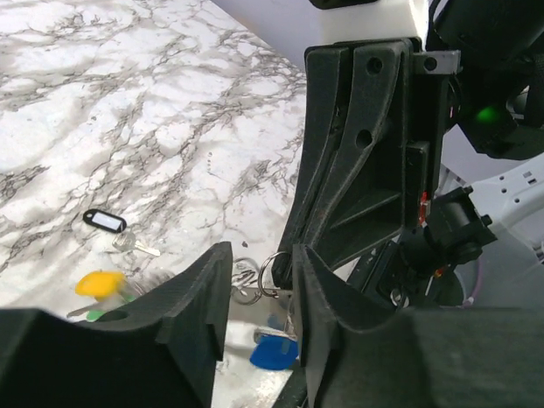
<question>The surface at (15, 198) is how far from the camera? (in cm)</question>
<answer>It's roughly 37.9 cm from the lens.</answer>
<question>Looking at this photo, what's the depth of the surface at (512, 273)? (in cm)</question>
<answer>About 63.3 cm from the camera.</answer>
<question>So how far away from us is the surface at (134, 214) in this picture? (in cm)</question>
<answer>Approximately 42.1 cm.</answer>
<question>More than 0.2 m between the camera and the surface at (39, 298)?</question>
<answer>Yes.</answer>
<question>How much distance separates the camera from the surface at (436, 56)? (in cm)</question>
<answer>Estimated at 15.4 cm.</answer>
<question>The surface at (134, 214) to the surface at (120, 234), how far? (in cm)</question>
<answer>Around 3.1 cm.</answer>
